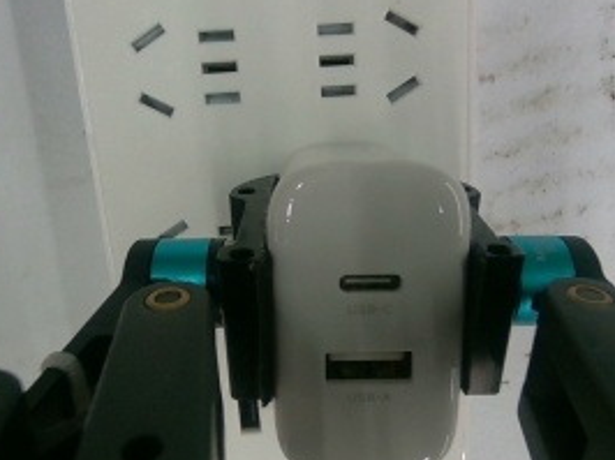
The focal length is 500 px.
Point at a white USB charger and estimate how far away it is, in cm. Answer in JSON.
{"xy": [366, 317], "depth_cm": 8.5}
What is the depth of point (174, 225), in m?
0.12
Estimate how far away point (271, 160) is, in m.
0.11
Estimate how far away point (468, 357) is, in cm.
8.6
